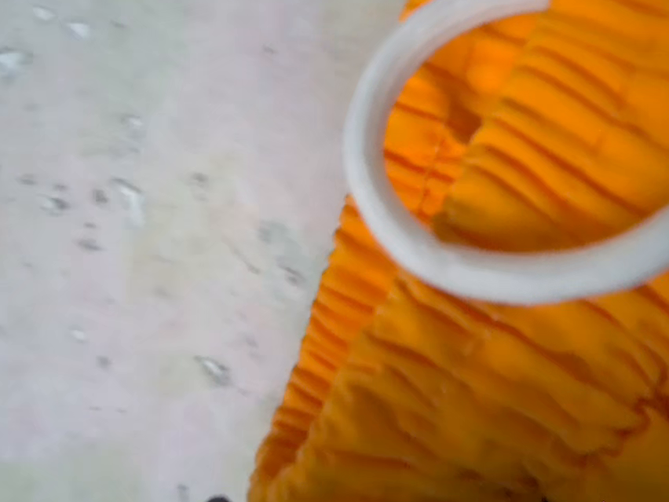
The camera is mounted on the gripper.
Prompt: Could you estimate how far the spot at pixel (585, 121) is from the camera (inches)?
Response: ~2.5 inches.

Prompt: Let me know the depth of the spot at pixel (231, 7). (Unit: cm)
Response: ~9.9 centimetres.

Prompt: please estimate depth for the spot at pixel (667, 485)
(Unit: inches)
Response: ~2.7 inches.

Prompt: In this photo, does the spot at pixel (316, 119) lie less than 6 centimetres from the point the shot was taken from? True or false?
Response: False.

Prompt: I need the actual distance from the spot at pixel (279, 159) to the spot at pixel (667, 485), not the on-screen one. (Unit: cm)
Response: ~7.7 centimetres.

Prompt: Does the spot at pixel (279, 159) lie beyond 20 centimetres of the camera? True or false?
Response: False.

